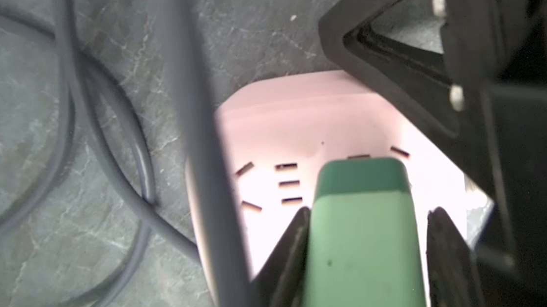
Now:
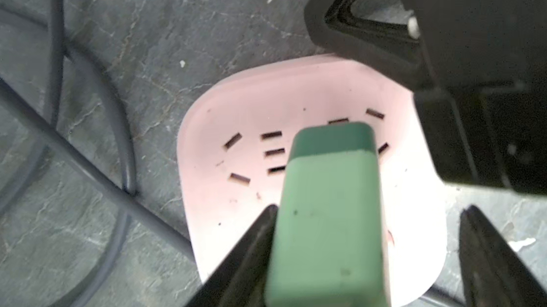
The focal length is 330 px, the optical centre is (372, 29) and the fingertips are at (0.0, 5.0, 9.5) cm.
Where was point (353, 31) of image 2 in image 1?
[376, 59]
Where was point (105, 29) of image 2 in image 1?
[116, 41]
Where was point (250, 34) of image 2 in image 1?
[271, 53]
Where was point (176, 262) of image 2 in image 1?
[197, 268]
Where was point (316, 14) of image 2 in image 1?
[337, 37]
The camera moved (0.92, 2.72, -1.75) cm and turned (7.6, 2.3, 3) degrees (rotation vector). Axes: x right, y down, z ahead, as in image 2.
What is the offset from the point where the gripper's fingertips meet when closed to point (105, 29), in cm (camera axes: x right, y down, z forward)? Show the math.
Match in image 1: (116, 41)
Lens distortion: small
Without the rotation = (116, 41) rotated by (-7.6, -2.3, -3) degrees = (92, 101)
Shift in y = 101 − 29 = 72 px
Pixels from centre = 101 − 29 = 72 px
Depth = (focal length × move down − pixels from centre × move ahead) ÷ shift = (330 × 2.72 − 72 × (-1.75)) ÷ 72 = (897.6 − (-126)) ÷ 72 = 1023.6 ÷ 72 = 14.2 cm
Right of the camera = (x − centre x) × depth ÷ focal length = (105 − 372) × 14.2 ÷ 330 = -11.5 cm
Down from the camera = (y − centre y) × depth ÷ focal length = (29 − 29) × 14.2 ÷ 330 = 0.0 cm
From the fingertips = (right, down, depth) − fingertips = (-11.5, 0.0, 14.2) − (0.0, 5.0, 9.5) = (-11.5, -5.0, 4.7) cm
Is that point where the fingertips would close? no
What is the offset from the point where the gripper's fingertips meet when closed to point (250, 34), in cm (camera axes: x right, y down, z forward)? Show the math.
Match in image 1: (271, 53)
Lens distortion: small
Without the rotation = (271, 53) rotated by (-7.6, -2.3, -3) degrees = (257, 104)
Shift in y = 104 − 34 = 70 px
Pixels from centre = 104 − 29 = 75 px
Depth = (focal length × move down − pixels from centre × move ahead) ÷ shift = (330 × 2.72 − 75 × (-1.75)) ÷ 70 = (897.6 − (-131.25)) ÷ 70 = 1028.85 ÷ 70 = 14.7 cm
Right of the camera = (x − centre x) × depth ÷ focal length = (250 − 372) × 14.7 ÷ 330 = -5.4 cm
Down from the camera = (y − centre y) × depth ÷ focal length = (34 − 29) × 14.7 ÷ 330 = 0.2 cm
From the fingertips = (right, down, depth) − fingertips = (-5.4, 0.2, 14.7) − (0.0, 5.0, 9.5) = (-5.4, -4.8, 5.2) cm
Is that point where the fingertips would close? no
